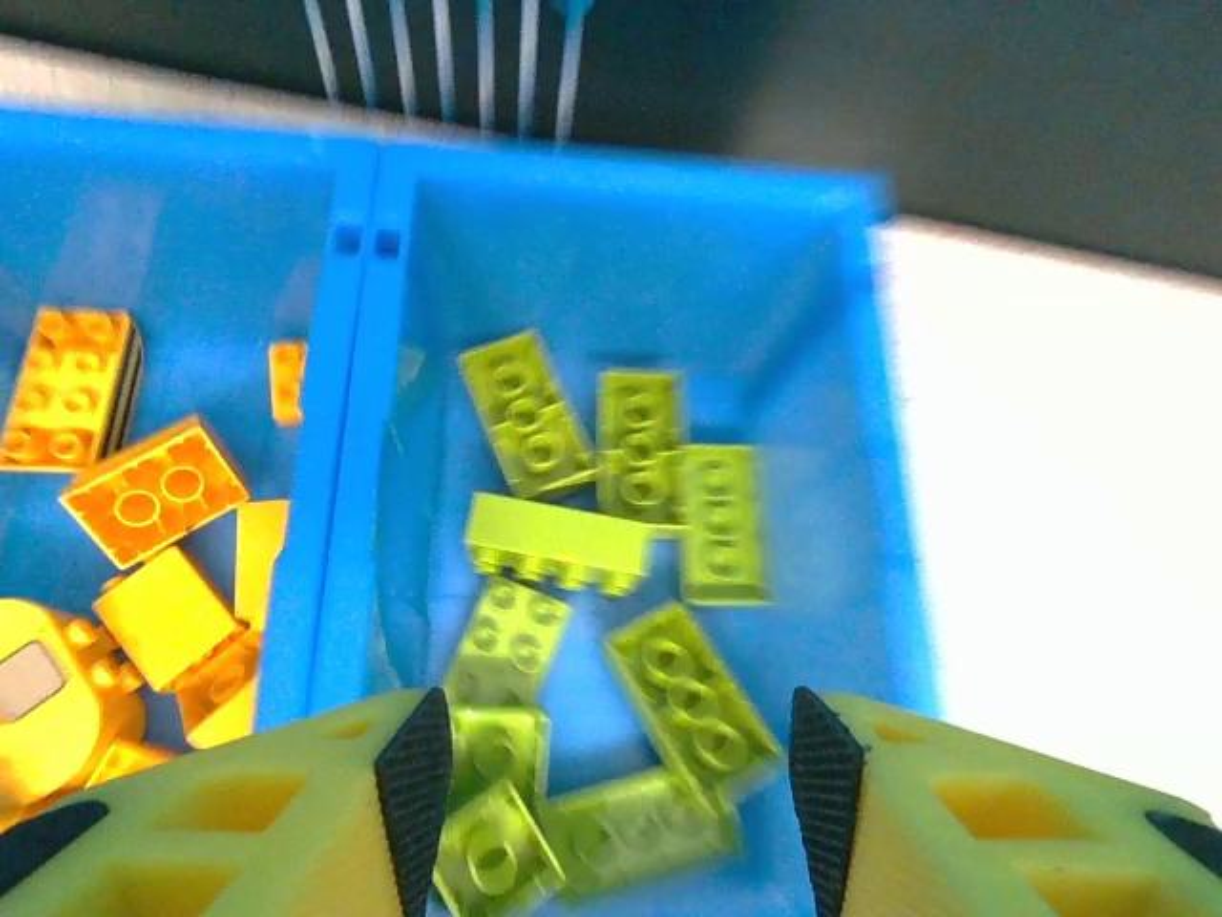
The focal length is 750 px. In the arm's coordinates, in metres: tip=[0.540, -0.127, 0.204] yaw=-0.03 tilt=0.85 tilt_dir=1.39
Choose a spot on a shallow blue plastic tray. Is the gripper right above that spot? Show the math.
Shallow blue plastic tray: pixel (214, 234)
Spot straight below the gripper: (540, 738)
Offset right in the image ≈ -0.115 m
Offset up in the image ≈ 0.150 m
Image right, in the arm's axes = (cos(yaw), sin(yaw)) = (cos(-0.03), sin(-0.03)) = (1.000, -0.030)
Image up, in the arm's axes = (-sin(yaw), cos(yaw)) = (0.030, 1.000)
Move = offset right · image right + offset up · image up = -0.115 · (1.000, -0.030) + 0.150 · (0.030, 1.000) = (-0.111, 0.153) m
New position = tip + move = (0.540, -0.127) + (-0.111, 0.153) = (0.429, 0.026) m
Length of the move = √((-0.111)² + 0.153²) = 0.189 m
Lined up (within 0.02 m)? 0.189 ≥ 0.02, so no
